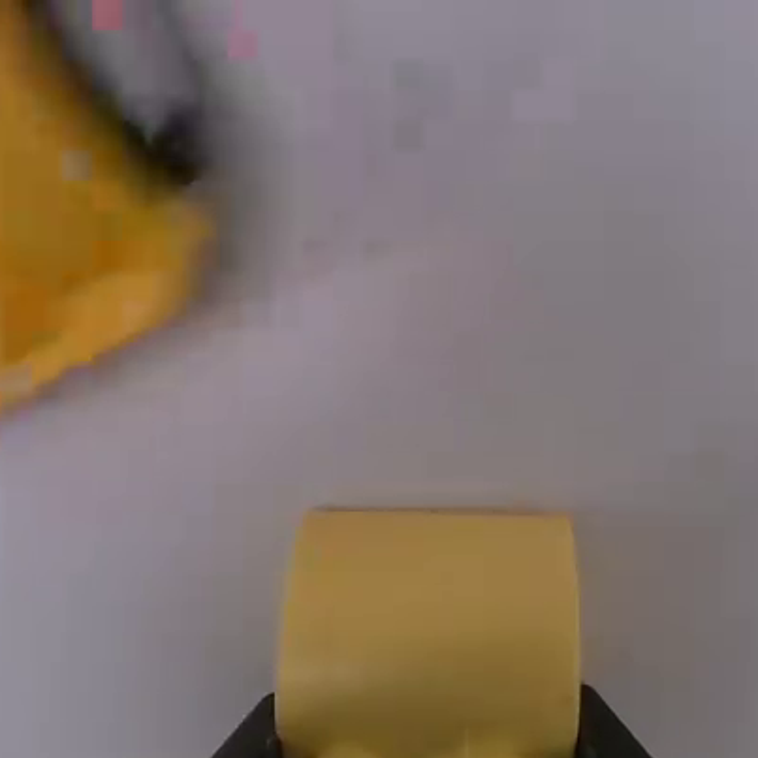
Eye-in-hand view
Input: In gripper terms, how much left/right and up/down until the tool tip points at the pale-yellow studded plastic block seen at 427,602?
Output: left by 0.0 centimetres, up by 2.5 centimetres
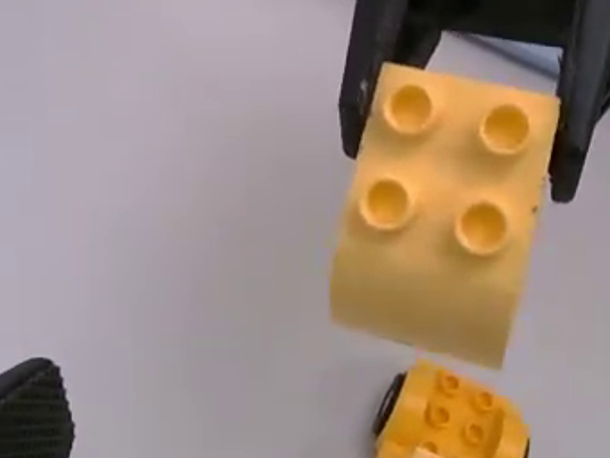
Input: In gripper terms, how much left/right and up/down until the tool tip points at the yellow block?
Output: right by 0.7 centimetres, up by 1.3 centimetres
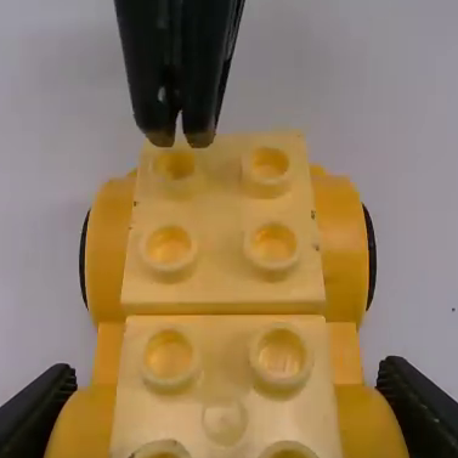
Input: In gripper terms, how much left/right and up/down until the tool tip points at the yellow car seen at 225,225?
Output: left by 0.0 centimetres, up by 3.6 centimetres
